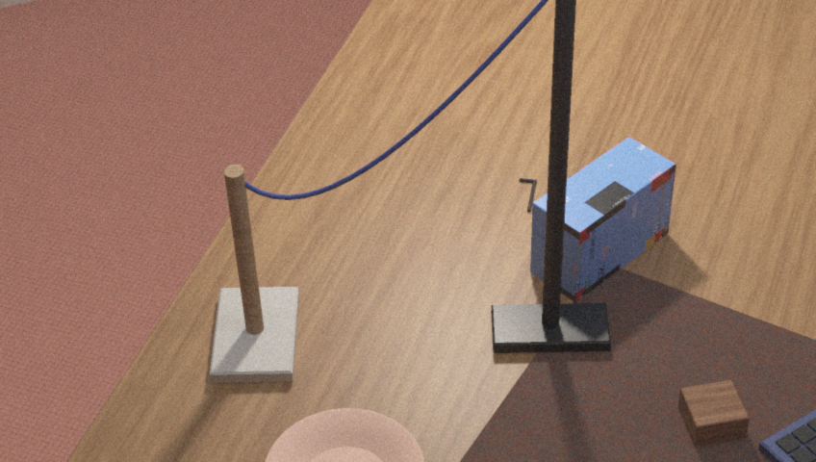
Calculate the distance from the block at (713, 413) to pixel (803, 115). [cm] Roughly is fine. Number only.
49
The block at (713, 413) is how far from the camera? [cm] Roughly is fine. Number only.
144
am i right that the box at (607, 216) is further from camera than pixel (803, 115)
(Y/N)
N
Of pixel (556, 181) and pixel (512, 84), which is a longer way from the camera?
pixel (512, 84)
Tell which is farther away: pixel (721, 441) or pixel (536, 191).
pixel (536, 191)
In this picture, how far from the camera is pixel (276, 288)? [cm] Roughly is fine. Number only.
160
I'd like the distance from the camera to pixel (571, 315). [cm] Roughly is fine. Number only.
156
